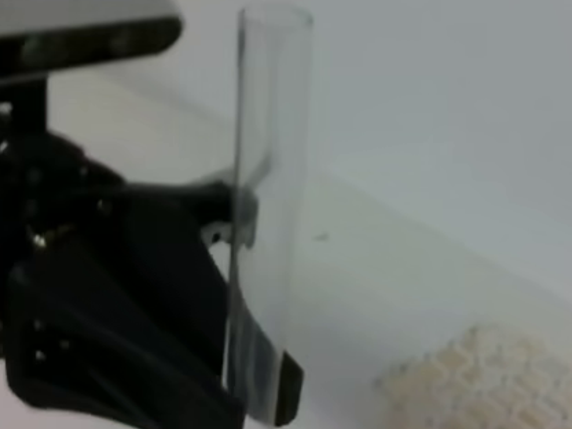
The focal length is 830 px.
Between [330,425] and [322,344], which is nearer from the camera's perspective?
[330,425]

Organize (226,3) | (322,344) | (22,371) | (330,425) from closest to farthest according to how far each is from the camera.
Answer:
(22,371)
(330,425)
(322,344)
(226,3)

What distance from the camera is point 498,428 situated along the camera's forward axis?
41.0 centimetres

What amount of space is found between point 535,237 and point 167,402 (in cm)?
45.1

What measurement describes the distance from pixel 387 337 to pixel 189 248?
0.346m

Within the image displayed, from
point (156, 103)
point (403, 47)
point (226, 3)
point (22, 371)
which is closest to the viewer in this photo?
point (22, 371)

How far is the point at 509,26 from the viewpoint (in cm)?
56.9

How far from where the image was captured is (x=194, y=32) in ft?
2.976

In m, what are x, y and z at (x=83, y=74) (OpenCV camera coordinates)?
(-0.252, -0.174, 1.066)

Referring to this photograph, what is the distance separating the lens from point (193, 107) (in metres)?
0.961

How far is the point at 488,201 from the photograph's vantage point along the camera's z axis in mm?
641

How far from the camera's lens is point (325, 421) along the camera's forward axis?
0.512 meters

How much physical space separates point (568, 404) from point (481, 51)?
27.6 cm

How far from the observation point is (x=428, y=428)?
41.3 centimetres

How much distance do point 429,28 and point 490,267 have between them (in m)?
0.190

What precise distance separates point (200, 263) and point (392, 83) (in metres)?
0.458

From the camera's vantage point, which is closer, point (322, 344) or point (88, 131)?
point (322, 344)

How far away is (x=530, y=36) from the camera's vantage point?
55.8 centimetres

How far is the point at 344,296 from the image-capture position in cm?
62.8

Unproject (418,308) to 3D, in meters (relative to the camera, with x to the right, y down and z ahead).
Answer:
(0.098, 0.069, 0.609)

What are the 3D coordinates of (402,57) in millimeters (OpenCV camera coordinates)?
(92, -124, 664)

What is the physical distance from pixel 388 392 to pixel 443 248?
0.264 m

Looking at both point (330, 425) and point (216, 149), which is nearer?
point (330, 425)
